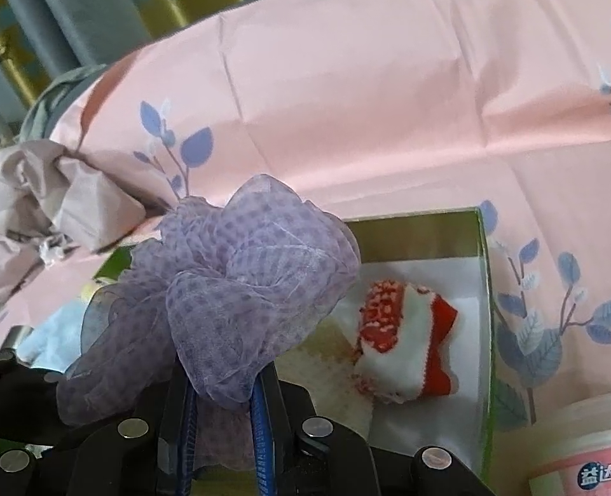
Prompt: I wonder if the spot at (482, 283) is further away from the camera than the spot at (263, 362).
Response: yes

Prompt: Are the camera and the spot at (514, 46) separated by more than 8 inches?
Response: yes

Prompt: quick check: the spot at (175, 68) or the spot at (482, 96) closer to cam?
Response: the spot at (482, 96)

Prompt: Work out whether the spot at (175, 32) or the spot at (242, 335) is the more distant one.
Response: the spot at (175, 32)

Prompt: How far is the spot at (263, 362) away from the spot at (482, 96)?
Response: about 14.4 inches

